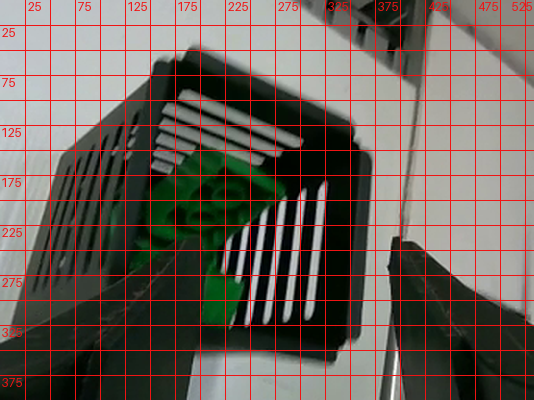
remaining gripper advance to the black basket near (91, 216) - 3.1 cm.
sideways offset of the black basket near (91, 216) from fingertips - 6.5 cm to the left.
